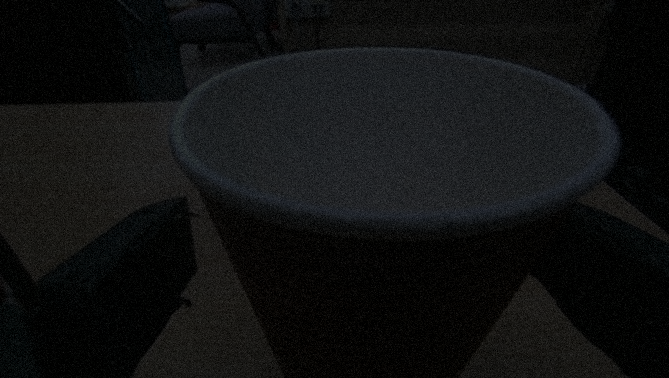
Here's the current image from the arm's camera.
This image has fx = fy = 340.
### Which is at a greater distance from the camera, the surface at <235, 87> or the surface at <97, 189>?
I'd go with the surface at <97, 189>.

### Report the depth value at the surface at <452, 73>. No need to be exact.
Around 10 centimeters.

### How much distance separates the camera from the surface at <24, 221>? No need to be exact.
Estimated at 22 centimeters.

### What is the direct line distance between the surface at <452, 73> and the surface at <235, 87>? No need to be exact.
About 6 centimeters apart.

